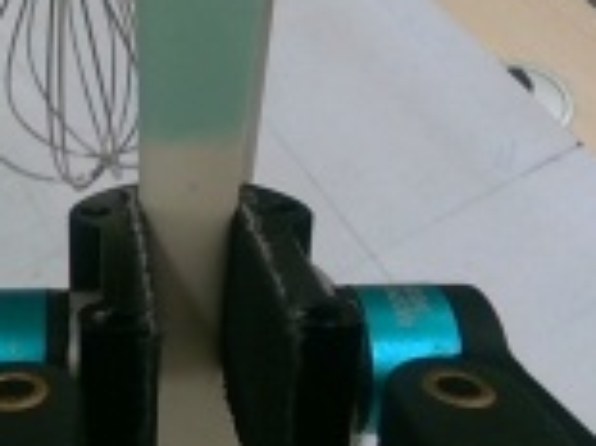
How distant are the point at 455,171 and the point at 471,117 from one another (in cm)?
3.6

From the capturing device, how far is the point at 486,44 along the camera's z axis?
52.3 cm

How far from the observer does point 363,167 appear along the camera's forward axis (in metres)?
0.45

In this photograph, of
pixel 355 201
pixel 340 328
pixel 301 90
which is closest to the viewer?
pixel 340 328

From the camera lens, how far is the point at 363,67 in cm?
48.8

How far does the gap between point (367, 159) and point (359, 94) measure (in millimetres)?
43

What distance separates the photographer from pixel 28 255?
40.5 cm

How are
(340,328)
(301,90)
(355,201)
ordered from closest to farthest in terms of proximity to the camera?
(340,328) → (355,201) → (301,90)

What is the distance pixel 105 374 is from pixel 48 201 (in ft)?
1.20

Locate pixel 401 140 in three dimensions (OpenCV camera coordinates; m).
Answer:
(0.051, -0.043, 0.464)

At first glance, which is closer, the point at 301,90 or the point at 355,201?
the point at 355,201

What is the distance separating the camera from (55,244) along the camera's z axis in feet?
1.35

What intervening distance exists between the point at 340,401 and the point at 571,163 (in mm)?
411

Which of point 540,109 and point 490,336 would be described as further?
point 540,109

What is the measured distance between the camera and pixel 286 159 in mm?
451

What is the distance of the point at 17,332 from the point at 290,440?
0.094 ft

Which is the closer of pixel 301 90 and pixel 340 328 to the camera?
pixel 340 328

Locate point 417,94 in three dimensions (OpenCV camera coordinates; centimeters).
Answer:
(6.1, -7.0, 48.2)

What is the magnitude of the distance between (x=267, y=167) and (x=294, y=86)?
58 millimetres

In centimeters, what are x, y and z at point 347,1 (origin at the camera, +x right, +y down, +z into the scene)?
(2.7, -13.0, 51.4)

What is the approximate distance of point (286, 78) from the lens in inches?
18.85

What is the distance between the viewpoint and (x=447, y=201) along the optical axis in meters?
0.45

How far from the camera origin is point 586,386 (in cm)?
40.6
